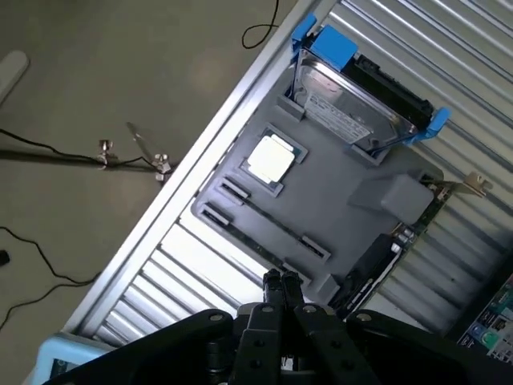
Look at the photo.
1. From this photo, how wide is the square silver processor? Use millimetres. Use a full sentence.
Width-wise, the square silver processor comes in at 43 millimeters.
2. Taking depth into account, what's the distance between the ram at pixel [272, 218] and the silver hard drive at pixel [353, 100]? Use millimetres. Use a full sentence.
The ram and the silver hard drive are 171 millimeters apart.
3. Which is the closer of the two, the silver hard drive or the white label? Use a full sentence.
Of the silver hard drive and the white label, the shallower in depth is the silver hard drive.
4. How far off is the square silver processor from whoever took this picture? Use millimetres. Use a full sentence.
The distance between the lens and the square silver processor is 346 millimeters.
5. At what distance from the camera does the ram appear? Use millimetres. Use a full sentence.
The range from the camera to the ram is 357 millimeters.
